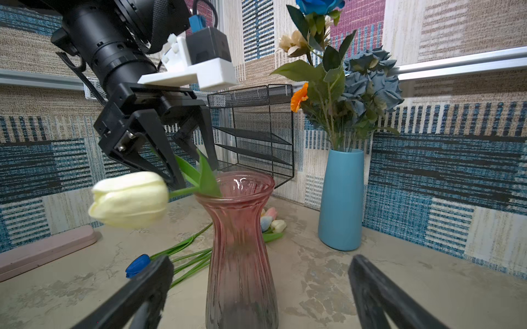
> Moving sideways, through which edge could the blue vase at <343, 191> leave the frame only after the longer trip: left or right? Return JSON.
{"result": "left"}
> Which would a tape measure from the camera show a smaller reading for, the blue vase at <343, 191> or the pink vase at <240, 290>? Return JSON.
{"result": "the pink vase"}
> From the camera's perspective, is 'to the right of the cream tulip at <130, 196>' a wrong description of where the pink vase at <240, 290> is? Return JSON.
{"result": "no"}
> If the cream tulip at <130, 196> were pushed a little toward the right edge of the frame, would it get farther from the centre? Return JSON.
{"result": "no"}
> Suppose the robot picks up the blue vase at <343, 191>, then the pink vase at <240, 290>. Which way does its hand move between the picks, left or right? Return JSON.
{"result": "left"}
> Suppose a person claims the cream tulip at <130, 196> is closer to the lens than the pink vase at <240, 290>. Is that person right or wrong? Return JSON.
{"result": "right"}
